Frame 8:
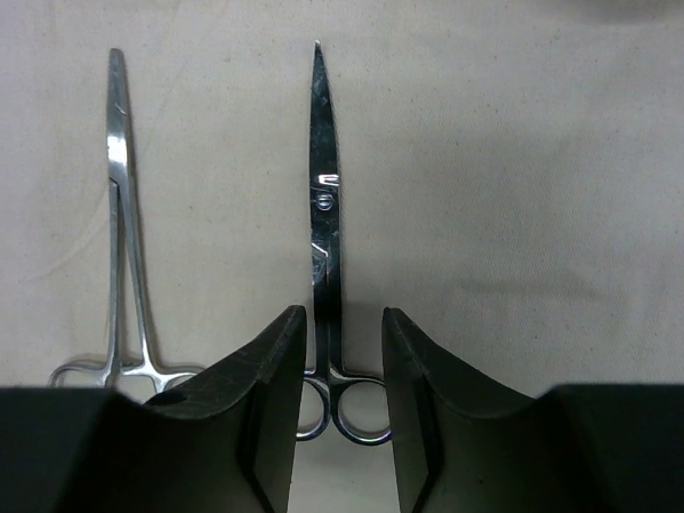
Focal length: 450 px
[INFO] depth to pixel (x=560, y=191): 14 cm.
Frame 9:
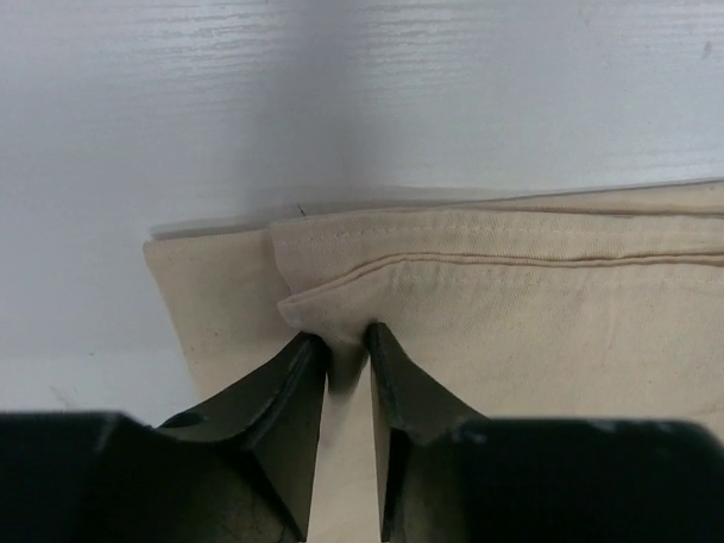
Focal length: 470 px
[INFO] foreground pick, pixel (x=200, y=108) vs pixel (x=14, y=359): Pixel (x=200, y=108).
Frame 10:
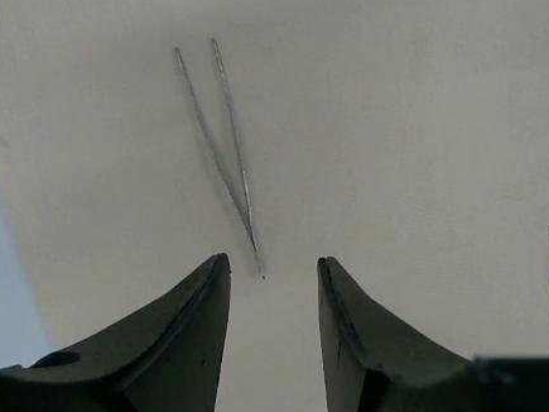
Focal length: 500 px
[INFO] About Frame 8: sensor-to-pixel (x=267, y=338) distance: 11 cm.
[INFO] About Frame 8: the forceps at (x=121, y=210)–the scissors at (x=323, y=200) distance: 7 cm.
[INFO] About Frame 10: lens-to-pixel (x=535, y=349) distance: 34 cm.
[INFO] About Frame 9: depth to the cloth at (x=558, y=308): 15 cm.
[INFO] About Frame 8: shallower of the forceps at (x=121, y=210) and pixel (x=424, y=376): Pixel (x=424, y=376).
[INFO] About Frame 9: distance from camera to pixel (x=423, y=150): 13 cm.
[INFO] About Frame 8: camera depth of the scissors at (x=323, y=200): 15 cm.
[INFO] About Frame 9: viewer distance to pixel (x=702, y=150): 13 cm.
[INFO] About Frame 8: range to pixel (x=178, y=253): 16 cm.
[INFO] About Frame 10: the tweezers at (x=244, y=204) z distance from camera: 29 cm.
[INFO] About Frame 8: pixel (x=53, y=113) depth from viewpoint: 16 cm.
